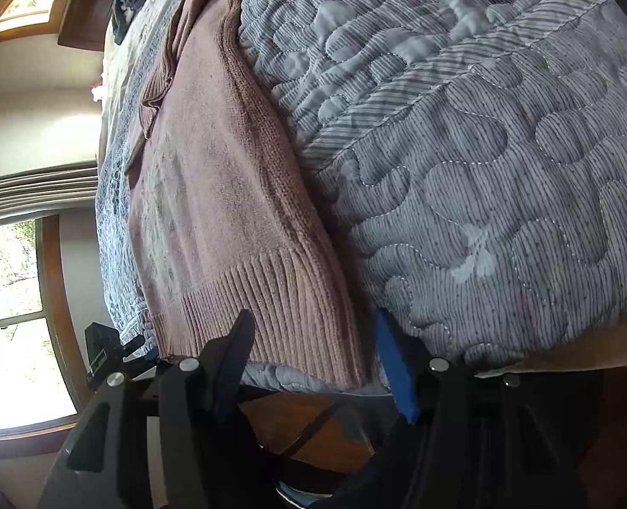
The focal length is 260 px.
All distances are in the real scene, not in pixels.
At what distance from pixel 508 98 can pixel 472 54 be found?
2.8 cm

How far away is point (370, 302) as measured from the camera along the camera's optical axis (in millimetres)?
125

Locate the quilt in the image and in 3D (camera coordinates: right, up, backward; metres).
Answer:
(485, 163), at (0.065, 0.034, -0.079)

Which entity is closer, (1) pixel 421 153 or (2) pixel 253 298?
(1) pixel 421 153

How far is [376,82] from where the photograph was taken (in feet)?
0.344

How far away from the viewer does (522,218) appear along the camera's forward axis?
0.225ft

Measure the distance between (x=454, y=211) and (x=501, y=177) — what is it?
2.4cm

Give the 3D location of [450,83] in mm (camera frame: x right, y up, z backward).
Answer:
(59, 74, -84)

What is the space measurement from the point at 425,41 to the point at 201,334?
1.078ft

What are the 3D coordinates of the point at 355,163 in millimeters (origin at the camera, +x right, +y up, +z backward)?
(21, 45, -123)

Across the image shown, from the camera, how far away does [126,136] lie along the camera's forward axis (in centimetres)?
57.0

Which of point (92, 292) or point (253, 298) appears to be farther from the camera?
point (92, 292)

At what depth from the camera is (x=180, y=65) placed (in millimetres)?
250

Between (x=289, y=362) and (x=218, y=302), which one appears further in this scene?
(x=218, y=302)

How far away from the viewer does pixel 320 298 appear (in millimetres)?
132

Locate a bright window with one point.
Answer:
[10, 313]

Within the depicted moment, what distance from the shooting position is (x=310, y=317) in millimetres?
146

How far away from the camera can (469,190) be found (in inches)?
3.35

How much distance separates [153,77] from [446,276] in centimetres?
46.9
